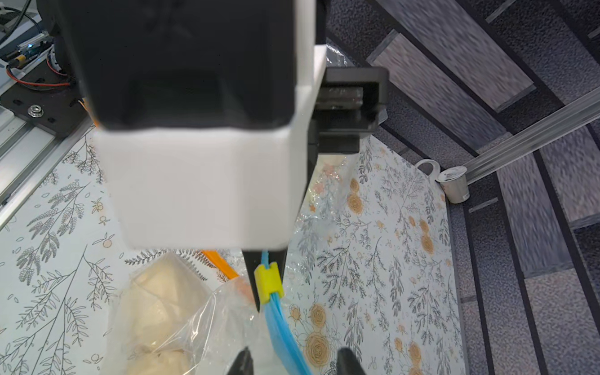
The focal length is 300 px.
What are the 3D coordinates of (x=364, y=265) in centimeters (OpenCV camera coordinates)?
(11.2, 12.8, 53.1)

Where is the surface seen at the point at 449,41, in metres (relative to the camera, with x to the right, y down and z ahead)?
(0.282, -0.257, 0.586)

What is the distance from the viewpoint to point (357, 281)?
507mm

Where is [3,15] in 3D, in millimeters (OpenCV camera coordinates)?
(-364, -196, 362)

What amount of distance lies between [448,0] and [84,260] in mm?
651

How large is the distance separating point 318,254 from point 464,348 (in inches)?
14.43

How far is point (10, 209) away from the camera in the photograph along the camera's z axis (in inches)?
11.42

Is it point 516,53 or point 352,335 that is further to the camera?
point 516,53

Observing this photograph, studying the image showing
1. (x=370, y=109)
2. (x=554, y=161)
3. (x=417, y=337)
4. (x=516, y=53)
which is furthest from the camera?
(x=554, y=161)

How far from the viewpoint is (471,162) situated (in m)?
0.784

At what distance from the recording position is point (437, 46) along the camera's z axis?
0.597 m

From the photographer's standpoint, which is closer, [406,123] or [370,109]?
[370,109]

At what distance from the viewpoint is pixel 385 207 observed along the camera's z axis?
637mm

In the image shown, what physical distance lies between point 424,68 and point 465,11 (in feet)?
0.364

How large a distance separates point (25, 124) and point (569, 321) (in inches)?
32.41

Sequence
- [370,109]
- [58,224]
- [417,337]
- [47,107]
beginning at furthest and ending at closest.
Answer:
[417,337]
[47,107]
[58,224]
[370,109]

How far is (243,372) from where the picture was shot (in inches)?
3.15

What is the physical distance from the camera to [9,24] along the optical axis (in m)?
0.361

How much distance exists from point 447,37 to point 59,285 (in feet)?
2.262

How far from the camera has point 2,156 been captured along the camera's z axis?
12.05 inches

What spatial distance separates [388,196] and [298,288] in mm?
317

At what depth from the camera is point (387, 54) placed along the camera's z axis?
2.041 ft
